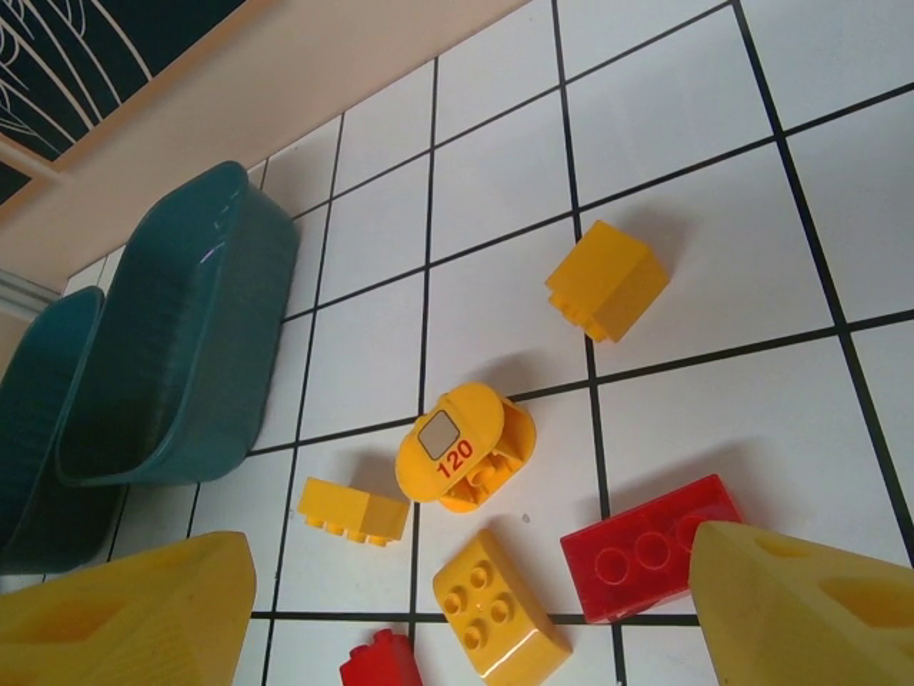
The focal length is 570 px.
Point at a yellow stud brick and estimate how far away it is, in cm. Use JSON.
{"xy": [493, 606], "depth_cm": 22.6}
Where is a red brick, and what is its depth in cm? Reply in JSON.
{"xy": [651, 552], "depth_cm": 20.0}
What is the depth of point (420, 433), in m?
0.266
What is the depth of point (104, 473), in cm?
41.7
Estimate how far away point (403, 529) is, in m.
0.290
